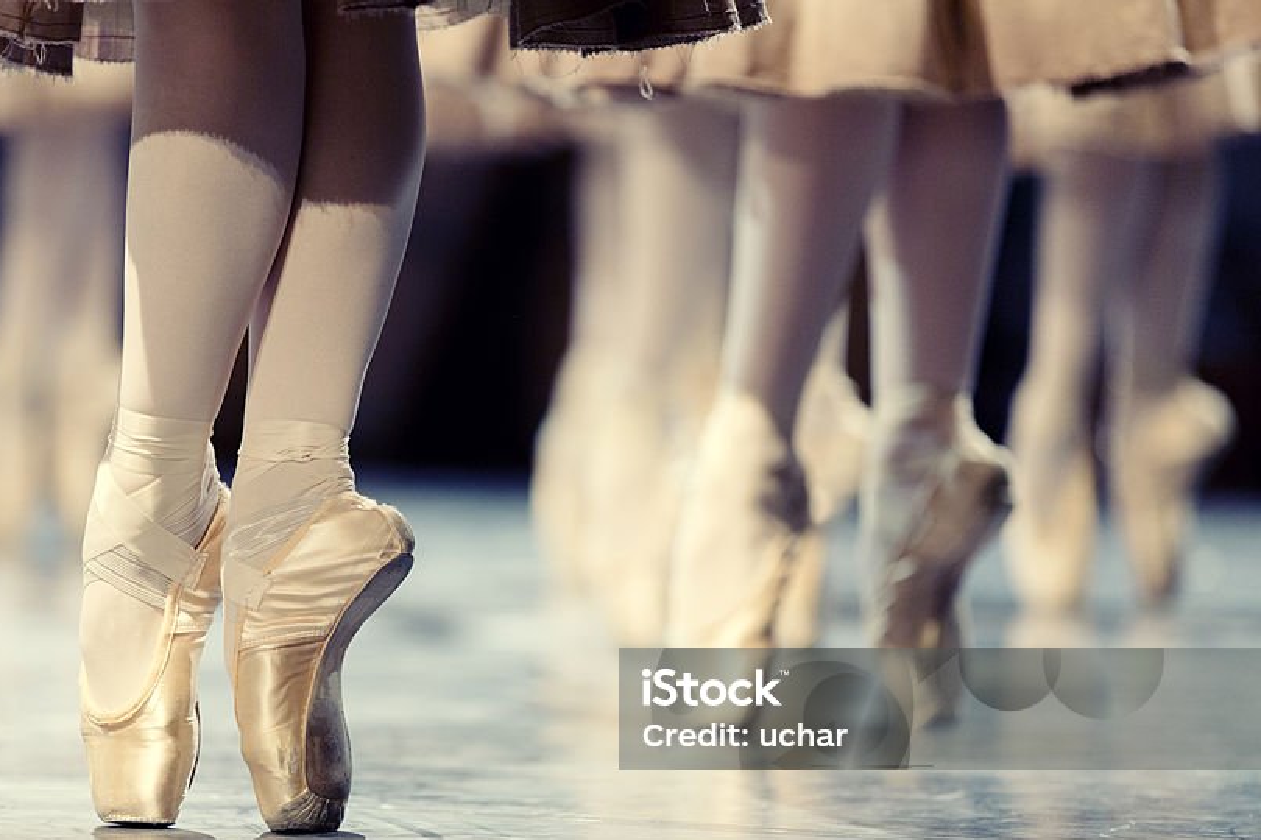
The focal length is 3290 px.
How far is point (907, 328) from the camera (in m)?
2.582
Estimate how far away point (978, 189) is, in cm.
258.7
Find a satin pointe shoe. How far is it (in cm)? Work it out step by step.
Position in the image: (167, 703)
Edge pixels: (106, 466), (141, 823)
Span in the image = sqrt((141 - 106)^2 + (823 - 466)^2) = 359 px
True span: about 22.5 cm
Distance = focal length * true span / span in the image = 3290 * 22.5 / 359 = 206.2 cm
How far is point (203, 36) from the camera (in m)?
2.012
